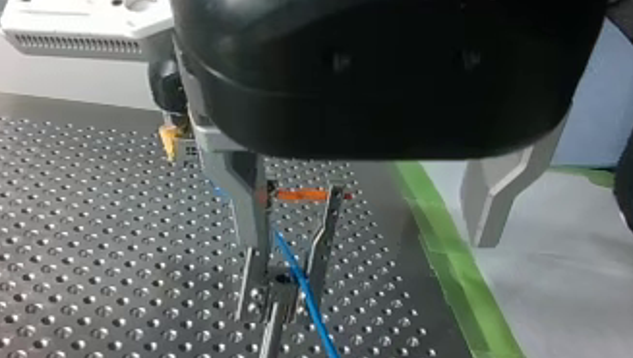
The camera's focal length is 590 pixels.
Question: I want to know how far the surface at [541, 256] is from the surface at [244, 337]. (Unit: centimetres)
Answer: About 31.3 centimeters

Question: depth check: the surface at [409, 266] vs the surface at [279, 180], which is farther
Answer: The surface at [279, 180]

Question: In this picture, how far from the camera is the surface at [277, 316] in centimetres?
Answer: About 22.6 centimeters

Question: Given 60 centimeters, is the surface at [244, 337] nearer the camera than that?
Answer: Yes

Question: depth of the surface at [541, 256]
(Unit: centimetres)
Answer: About 54.7 centimeters

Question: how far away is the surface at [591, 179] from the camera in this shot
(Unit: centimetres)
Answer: About 75.8 centimeters

